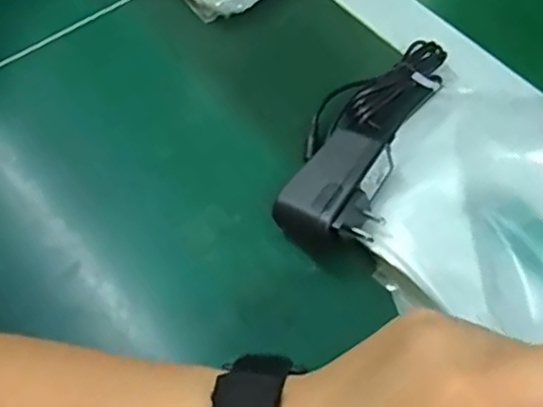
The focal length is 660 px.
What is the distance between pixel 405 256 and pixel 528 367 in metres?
0.195

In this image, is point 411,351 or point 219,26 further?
point 219,26

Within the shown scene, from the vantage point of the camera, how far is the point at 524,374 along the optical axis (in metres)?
0.187

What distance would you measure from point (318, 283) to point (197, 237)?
0.257 feet

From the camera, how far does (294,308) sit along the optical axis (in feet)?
1.235

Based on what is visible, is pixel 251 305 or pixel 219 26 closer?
pixel 251 305

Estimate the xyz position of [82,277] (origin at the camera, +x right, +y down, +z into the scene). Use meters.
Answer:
(-0.108, 0.042, 0.390)

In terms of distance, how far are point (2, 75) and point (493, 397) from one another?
400 mm

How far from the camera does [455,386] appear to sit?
19.1 centimetres

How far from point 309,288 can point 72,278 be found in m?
0.136

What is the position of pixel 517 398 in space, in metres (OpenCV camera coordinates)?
(0.069, 0.054, 0.187)

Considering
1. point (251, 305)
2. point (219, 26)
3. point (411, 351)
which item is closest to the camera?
point (411, 351)

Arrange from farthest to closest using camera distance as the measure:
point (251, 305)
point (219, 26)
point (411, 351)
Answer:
point (219, 26), point (251, 305), point (411, 351)

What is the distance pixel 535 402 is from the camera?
18.6 cm

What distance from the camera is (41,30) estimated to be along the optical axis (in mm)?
482

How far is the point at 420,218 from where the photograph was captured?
15.52 inches

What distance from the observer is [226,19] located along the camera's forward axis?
49.5 centimetres

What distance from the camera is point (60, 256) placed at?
0.393 m

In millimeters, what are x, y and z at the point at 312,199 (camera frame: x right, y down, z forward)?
(24, -3, 378)

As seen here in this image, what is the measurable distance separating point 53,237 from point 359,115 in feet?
0.672

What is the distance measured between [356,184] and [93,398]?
187 mm

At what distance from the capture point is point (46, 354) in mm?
281
